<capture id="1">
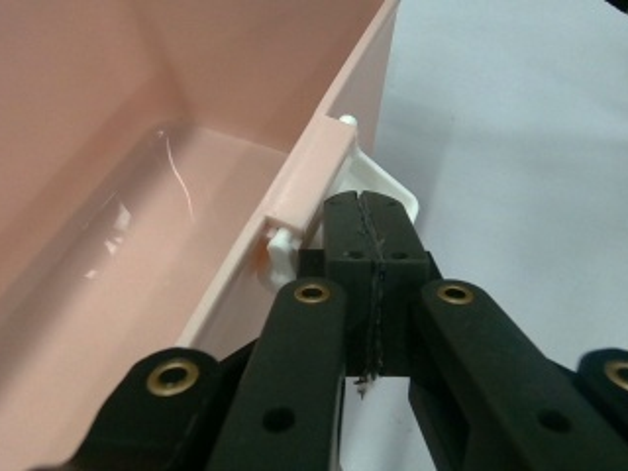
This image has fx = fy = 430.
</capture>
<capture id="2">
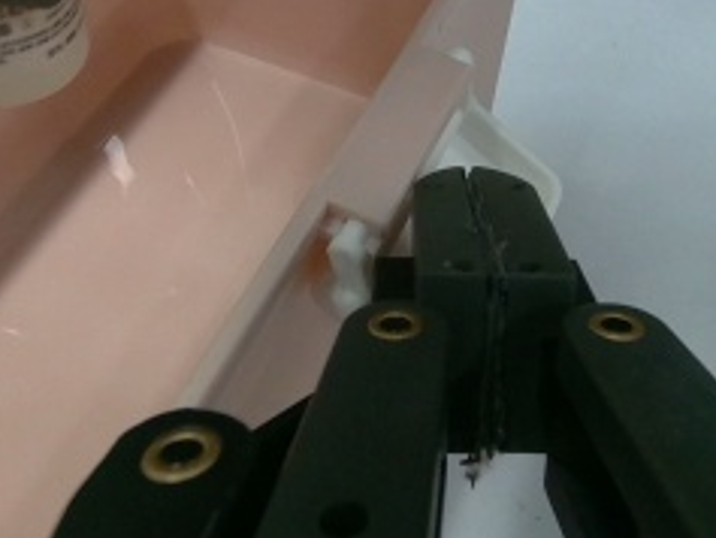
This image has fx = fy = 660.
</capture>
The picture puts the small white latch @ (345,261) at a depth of 81 mm.
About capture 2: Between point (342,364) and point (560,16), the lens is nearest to point (342,364).
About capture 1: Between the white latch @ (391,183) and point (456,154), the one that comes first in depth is the white latch @ (391,183).
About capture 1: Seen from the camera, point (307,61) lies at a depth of 207 mm.
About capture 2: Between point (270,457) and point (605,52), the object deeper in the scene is point (605,52).
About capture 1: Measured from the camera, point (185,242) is 234 mm away.
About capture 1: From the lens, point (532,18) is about 349 mm away.
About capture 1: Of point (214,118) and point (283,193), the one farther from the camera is point (214,118).
